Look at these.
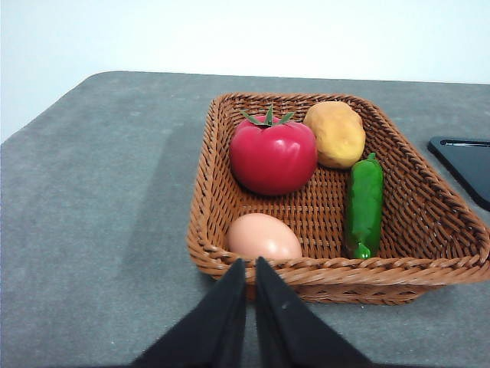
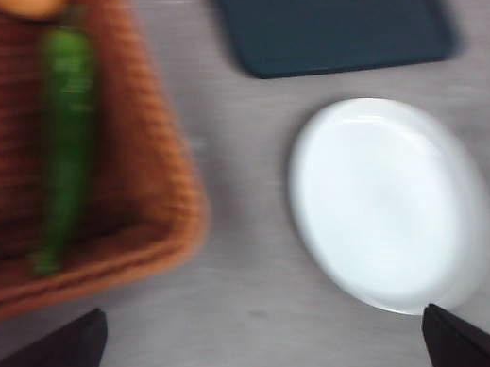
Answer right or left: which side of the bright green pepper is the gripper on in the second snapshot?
Right

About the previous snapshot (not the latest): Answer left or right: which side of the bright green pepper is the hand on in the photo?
Left

